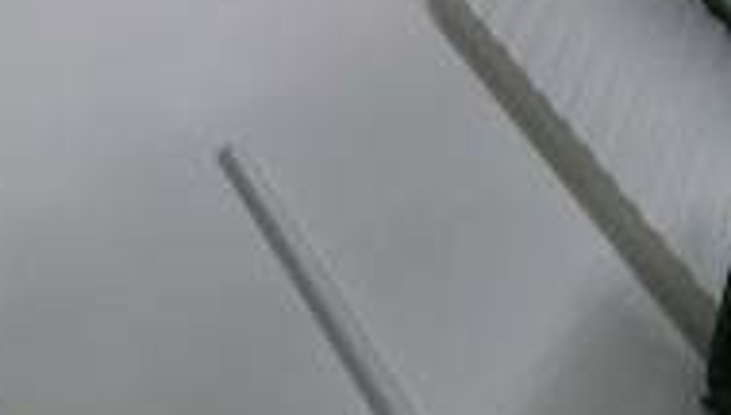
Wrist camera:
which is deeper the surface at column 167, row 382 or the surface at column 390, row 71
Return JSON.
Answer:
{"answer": "surface at column 390, row 71"}
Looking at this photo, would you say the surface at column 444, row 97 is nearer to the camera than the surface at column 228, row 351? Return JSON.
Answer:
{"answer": false}
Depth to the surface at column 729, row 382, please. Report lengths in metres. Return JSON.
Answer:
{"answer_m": 0.09}
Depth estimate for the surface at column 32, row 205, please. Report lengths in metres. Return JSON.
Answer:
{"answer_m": 0.09}
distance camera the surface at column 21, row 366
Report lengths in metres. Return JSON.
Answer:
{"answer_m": 0.08}
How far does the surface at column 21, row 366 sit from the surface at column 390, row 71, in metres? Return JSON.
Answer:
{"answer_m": 0.06}
